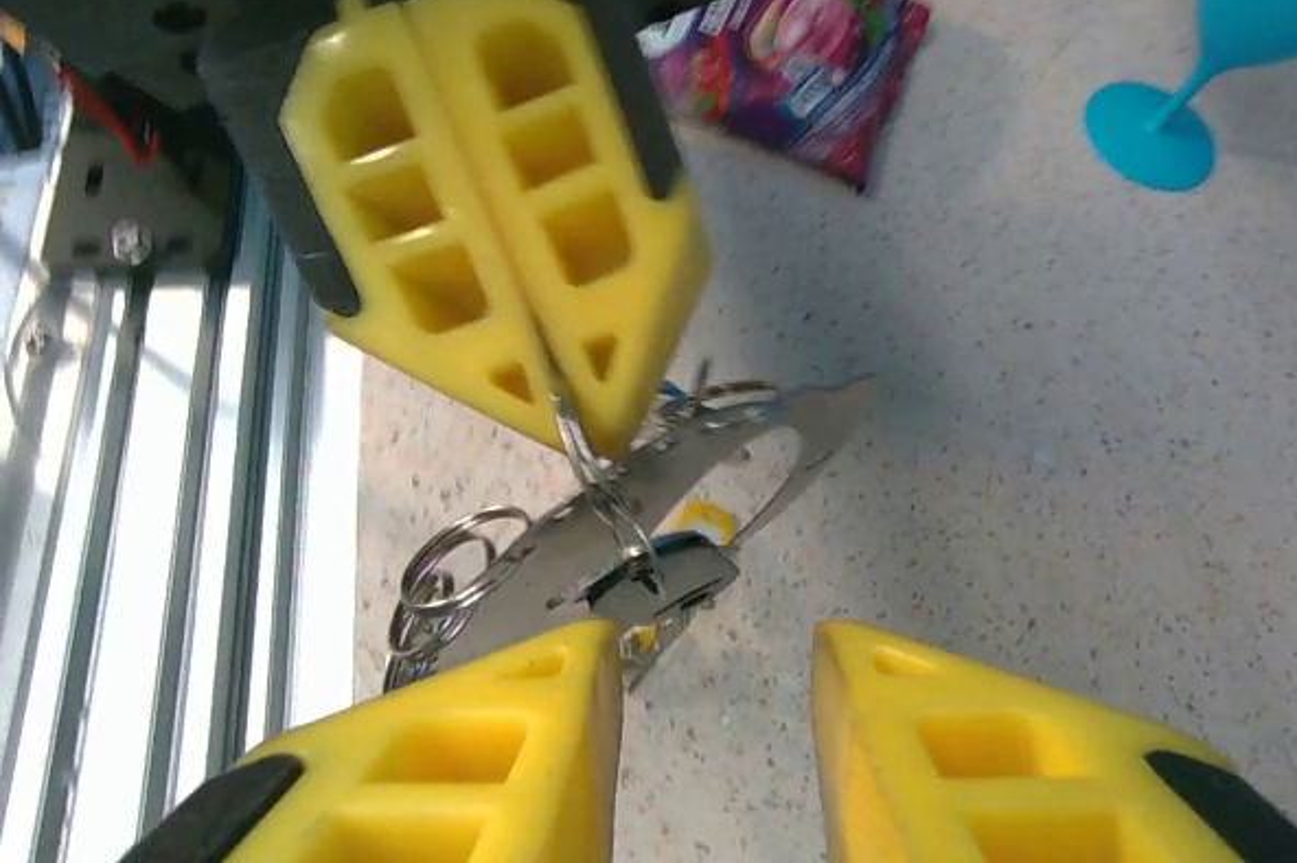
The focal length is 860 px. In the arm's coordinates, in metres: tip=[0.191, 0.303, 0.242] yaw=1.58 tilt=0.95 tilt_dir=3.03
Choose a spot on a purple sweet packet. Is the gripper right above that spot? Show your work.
Purple sweet packet: at (796, 62)
Going straight down, the gripper lands at: (612, 752)
Gap right in the image ≈ 0.074 m
Gap up in the image ≈ 0.301 m
Image right, in the arm's axes = (cos(yaw), sin(yaw)) = (cos(1.58), sin(1.58)) = (-0.009, 1.000)
Image up, in the arm's axes = (-sin(yaw), cos(yaw)) = (-1.000, -0.009)
Move = gap right · image right + gap up · image up = 0.074 · (-0.009, 1.000) + 0.301 · (-1.000, -0.009) = (-0.302, 0.071) m
Target = tip + move = (0.191, 0.303) + (-0.302, 0.071) = (-0.111, 0.374) m
Distance to move = √((-0.302)² + 0.071²) = 0.310 m
Lined up (within 0.02 m)? 0.310 ≥ 0.02, so no
